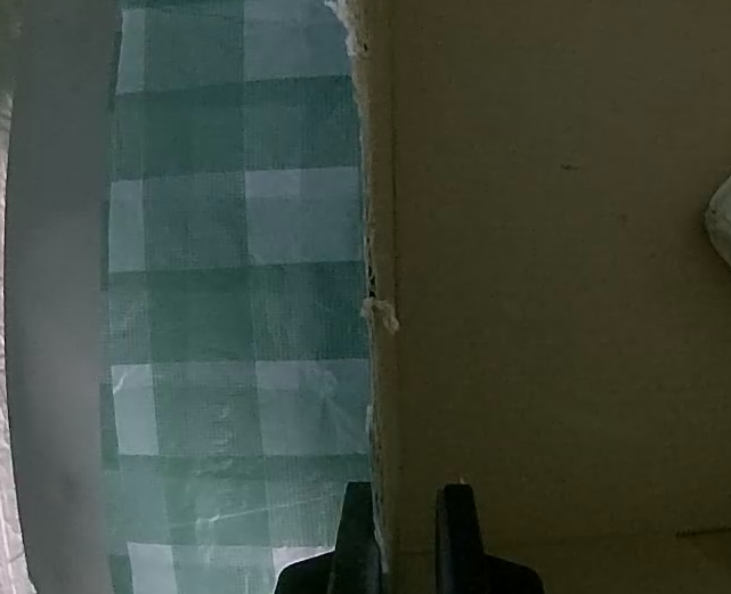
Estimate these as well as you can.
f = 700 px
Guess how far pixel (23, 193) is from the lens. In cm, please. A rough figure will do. ~22 cm
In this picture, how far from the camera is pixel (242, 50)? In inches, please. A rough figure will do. ~9 in
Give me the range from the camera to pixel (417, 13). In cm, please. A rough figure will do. ~21 cm
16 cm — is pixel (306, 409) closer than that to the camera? no
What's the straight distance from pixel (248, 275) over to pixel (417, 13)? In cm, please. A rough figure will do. ~10 cm
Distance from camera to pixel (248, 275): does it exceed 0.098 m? yes
